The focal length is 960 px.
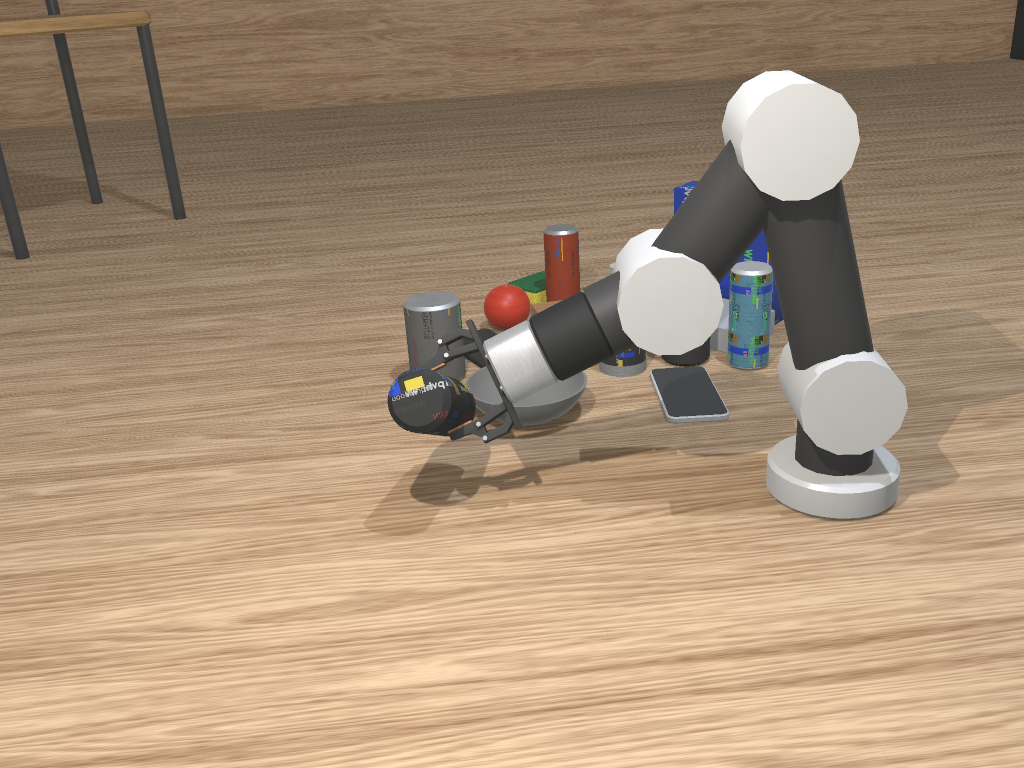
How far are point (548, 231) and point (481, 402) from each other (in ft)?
1.407

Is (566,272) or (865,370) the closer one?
(865,370)

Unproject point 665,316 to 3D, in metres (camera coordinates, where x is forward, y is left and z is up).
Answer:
(0.879, -0.140, 0.062)

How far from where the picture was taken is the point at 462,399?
933mm

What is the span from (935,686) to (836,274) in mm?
347

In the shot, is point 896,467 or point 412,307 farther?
point 412,307

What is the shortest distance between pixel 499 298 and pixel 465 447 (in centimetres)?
37.5

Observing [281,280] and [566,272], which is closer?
[566,272]

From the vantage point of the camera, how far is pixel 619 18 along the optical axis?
4.150m

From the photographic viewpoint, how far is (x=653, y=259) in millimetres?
862

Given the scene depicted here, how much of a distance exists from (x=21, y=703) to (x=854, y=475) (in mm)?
742

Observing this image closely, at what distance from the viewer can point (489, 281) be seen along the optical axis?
66.11 inches

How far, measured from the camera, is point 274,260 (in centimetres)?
188.9

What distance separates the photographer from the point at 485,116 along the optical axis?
3608 mm

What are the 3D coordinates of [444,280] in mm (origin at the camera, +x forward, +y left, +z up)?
(1700, 119, 183)

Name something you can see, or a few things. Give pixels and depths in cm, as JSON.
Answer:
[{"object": "can", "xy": [561, 261], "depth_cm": 145.0}]

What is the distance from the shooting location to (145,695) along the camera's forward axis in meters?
0.740

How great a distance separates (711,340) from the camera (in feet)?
4.345
